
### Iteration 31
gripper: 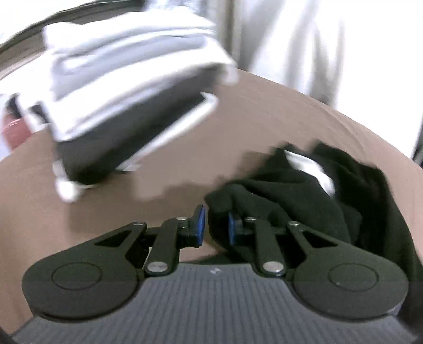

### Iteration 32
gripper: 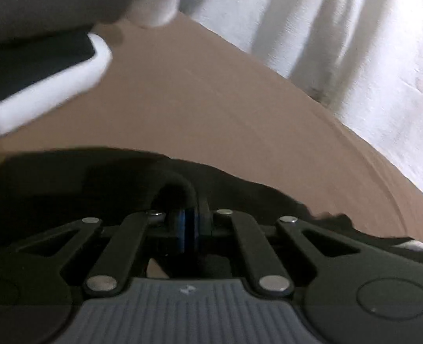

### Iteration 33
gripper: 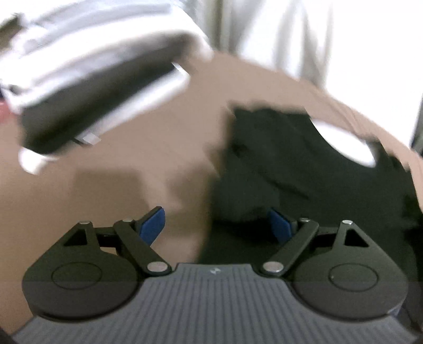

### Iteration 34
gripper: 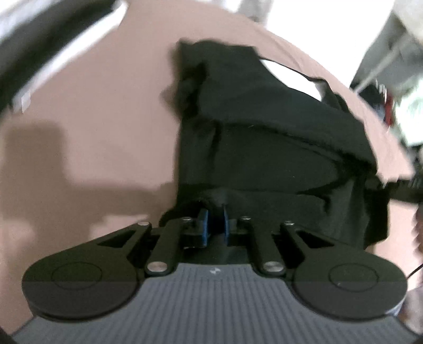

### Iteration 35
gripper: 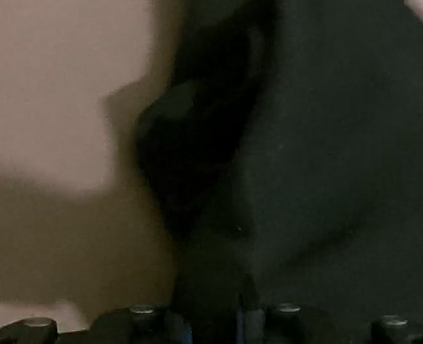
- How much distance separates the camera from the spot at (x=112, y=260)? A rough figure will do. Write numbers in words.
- eighteen centimetres
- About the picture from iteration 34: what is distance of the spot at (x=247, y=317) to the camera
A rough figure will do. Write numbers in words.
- four centimetres
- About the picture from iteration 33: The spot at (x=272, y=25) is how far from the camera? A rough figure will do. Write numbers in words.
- sixty-three centimetres
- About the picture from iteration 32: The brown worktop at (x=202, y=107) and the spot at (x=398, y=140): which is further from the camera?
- the spot at (x=398, y=140)
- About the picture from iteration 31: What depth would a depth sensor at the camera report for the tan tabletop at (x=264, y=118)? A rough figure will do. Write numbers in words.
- forty-five centimetres
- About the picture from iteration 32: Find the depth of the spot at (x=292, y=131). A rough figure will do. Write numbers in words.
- thirty-eight centimetres
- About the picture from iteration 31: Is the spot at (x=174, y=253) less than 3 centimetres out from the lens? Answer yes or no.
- no
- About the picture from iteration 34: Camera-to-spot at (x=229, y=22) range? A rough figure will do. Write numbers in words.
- forty centimetres
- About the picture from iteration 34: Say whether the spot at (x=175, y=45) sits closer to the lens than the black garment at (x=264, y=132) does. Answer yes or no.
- no
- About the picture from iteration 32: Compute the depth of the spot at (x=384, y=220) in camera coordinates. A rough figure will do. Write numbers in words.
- thirty-four centimetres
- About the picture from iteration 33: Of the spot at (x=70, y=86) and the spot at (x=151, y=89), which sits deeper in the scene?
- the spot at (x=151, y=89)
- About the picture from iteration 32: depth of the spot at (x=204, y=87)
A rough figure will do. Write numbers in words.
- thirty-six centimetres
